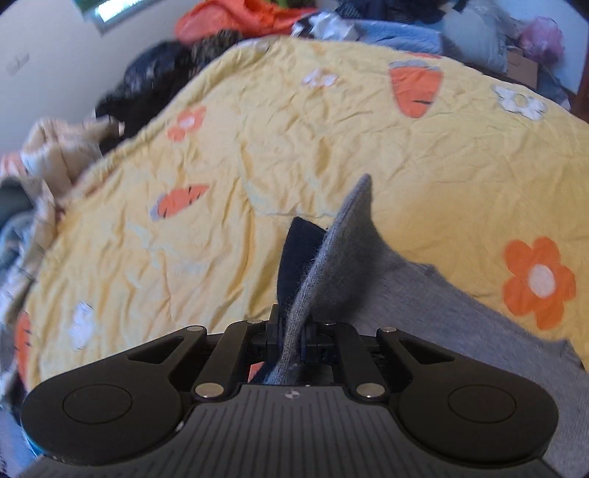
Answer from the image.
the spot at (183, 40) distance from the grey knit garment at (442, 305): 40.5 inches.
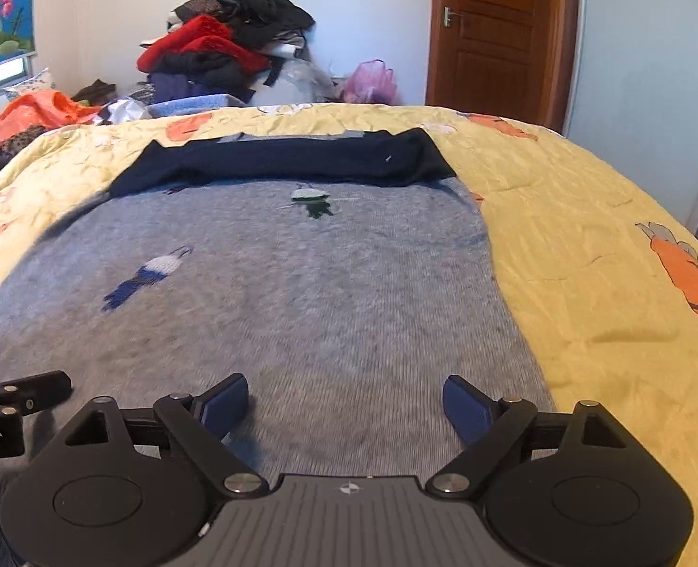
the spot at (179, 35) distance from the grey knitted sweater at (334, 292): 70.8 inches.
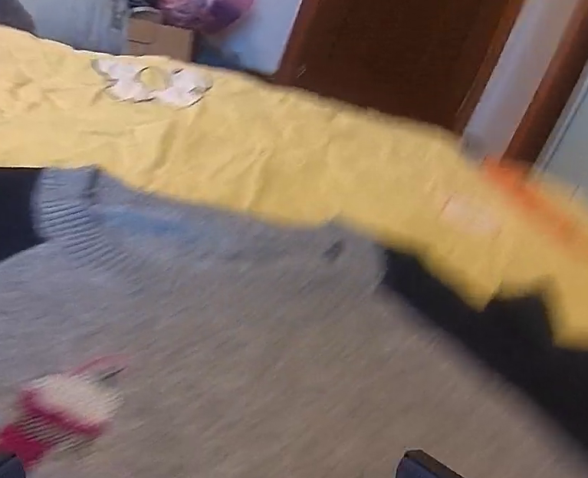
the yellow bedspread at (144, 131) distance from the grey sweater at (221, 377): 8.3 inches.
